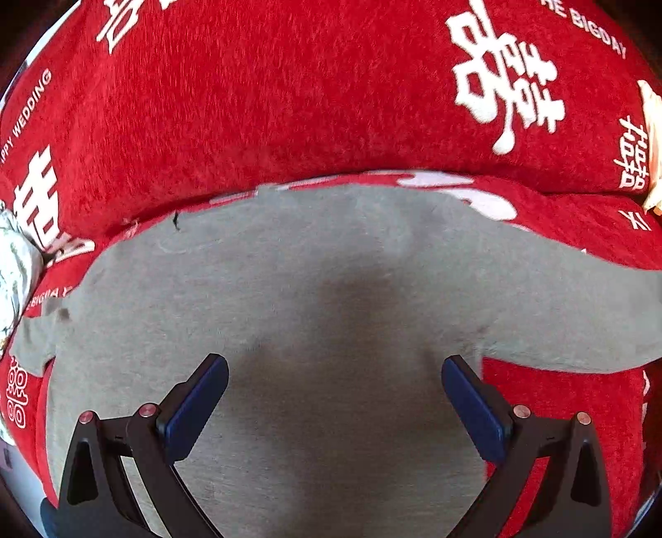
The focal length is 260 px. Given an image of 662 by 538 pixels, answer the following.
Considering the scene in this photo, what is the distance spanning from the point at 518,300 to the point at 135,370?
29.2cm

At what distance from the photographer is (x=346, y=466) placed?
103mm

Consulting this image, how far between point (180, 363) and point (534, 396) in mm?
233

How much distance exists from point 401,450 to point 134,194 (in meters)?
0.383

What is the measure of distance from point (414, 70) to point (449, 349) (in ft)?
0.768

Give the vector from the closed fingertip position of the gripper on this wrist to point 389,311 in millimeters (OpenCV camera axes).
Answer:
(35, -17, 26)

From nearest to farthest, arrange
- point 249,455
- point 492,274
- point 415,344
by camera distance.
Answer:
point 249,455, point 415,344, point 492,274

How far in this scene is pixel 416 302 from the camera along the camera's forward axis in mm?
157

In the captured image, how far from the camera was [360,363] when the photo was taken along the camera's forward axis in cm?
13.8

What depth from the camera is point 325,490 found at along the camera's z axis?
9.6cm

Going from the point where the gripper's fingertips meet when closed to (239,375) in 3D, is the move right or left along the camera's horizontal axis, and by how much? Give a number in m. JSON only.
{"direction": "left", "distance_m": 0.056}

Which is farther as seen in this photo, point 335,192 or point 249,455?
point 335,192

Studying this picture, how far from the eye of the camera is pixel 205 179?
0.829ft

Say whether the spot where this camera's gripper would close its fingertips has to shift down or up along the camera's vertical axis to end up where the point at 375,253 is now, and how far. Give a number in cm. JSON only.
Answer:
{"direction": "up", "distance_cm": 5.7}

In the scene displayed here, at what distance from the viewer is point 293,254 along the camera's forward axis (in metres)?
0.198

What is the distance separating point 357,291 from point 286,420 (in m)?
0.092

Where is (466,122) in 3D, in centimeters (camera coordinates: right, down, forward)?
(13.4, -16.2, 19.5)

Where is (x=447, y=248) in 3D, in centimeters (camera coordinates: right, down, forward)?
(8.6, -2.6, 17.8)

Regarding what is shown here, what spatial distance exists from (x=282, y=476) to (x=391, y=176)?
0.290 meters

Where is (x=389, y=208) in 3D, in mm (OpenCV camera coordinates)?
(50, -66, 216)

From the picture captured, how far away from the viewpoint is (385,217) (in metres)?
0.210

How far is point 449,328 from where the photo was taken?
14.1 centimetres

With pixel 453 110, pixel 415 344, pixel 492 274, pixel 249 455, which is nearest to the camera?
pixel 249 455

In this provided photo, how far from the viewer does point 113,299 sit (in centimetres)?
20.3

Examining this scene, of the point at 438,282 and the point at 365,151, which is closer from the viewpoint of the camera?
the point at 438,282

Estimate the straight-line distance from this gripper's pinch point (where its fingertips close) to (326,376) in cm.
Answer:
1.8

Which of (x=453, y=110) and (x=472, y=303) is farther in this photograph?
(x=453, y=110)
